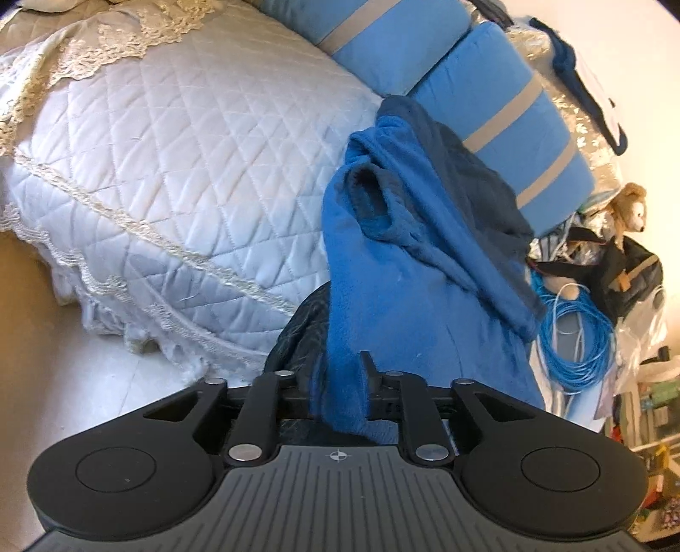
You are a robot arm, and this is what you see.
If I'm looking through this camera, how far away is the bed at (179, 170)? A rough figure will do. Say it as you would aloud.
ten inches
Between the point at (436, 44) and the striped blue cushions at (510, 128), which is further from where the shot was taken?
the striped blue cushions at (510, 128)
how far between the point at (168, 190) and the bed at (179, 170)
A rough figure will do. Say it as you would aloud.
one inch
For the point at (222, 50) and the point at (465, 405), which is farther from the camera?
the point at (222, 50)
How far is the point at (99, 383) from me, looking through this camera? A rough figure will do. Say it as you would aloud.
seventeen inches
